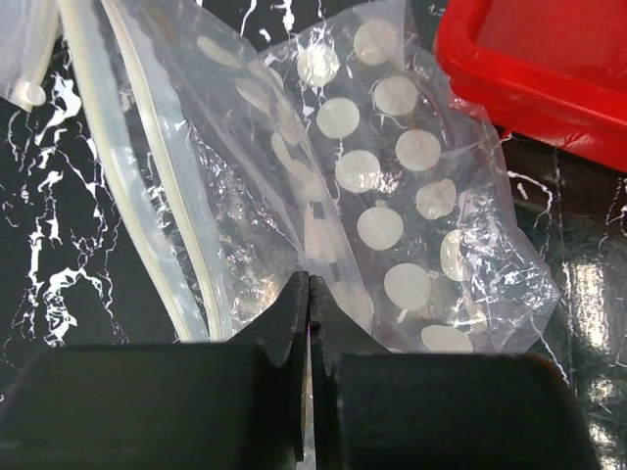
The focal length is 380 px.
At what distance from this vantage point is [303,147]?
26.1 centimetres

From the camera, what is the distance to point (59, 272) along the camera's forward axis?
281mm

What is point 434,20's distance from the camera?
0.858 feet

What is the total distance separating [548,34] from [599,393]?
22.9 centimetres

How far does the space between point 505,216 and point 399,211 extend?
0.220ft

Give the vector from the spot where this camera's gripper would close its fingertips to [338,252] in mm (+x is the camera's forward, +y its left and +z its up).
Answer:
(104, -17, 10)

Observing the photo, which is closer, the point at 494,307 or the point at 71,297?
the point at 494,307

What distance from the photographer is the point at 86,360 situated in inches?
1.33

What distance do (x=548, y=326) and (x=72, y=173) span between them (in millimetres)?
348

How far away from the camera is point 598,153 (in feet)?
0.701

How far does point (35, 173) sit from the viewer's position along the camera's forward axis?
291mm

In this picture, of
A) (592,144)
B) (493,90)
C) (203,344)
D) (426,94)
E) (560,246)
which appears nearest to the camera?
(203,344)

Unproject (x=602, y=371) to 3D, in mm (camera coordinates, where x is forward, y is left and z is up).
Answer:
(228, -173, -80)

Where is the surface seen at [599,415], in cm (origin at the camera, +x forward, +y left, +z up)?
(22.6, -17.0, -10.6)

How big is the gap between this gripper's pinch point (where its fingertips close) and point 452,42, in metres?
0.133

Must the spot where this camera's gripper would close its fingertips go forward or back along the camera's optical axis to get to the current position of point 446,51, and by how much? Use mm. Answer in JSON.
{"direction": "forward", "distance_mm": 30}

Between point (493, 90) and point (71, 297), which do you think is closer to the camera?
point (493, 90)

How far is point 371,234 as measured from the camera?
0.254 m

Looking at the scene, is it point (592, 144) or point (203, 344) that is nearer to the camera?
point (203, 344)

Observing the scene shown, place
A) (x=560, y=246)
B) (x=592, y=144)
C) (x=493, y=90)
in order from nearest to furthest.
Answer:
(x=493, y=90) < (x=592, y=144) < (x=560, y=246)

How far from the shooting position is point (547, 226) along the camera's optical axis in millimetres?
240

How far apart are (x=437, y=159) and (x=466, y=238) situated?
0.183 feet

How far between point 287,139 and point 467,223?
0.432 ft

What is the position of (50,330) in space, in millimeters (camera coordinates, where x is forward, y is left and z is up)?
(278, 194, -68)

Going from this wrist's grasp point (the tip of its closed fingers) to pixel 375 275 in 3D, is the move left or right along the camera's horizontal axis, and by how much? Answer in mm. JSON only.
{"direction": "right", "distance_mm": 42}

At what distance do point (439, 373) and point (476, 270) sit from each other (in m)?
0.228

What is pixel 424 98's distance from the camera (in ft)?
0.845
